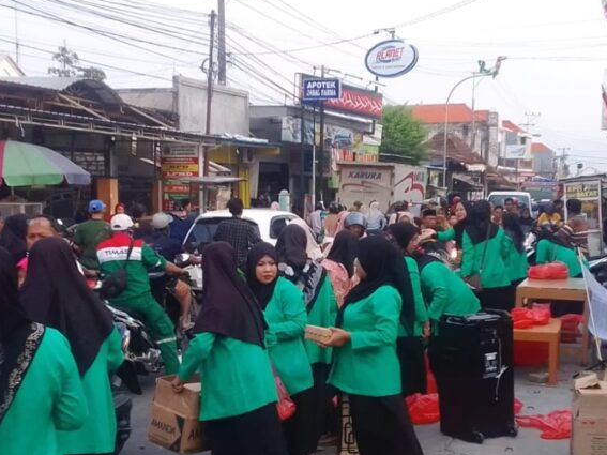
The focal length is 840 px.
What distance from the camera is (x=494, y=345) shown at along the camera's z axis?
6.26 m

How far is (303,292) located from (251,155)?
20.0 m

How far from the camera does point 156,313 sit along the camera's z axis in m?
7.72

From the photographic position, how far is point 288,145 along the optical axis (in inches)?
1108

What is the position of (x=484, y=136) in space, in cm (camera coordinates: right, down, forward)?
(1573, -792, 7379)

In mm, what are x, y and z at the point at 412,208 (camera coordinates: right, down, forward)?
(3134, -553, 24247)

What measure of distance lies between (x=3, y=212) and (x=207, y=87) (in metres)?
12.7

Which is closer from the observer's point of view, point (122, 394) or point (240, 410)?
point (240, 410)

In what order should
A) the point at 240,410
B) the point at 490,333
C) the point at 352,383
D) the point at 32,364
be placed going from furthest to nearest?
1. the point at 490,333
2. the point at 352,383
3. the point at 240,410
4. the point at 32,364

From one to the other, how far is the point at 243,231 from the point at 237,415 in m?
6.27

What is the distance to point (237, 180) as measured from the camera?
2021 centimetres

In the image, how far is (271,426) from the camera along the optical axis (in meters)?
4.36

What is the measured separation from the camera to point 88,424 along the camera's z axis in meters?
3.68

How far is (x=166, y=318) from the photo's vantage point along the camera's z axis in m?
7.83

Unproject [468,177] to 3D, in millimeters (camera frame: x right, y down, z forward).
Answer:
(9529, -2911, 48979)

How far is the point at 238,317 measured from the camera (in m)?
4.27

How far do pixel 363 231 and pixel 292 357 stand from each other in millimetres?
3814

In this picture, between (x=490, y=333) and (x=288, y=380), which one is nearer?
(x=288, y=380)

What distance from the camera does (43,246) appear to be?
3794mm

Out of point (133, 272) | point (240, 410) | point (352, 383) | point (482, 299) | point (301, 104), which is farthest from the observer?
point (301, 104)

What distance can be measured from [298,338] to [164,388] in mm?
1010

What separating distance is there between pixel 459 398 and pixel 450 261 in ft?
11.0

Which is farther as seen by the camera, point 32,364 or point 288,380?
point 288,380
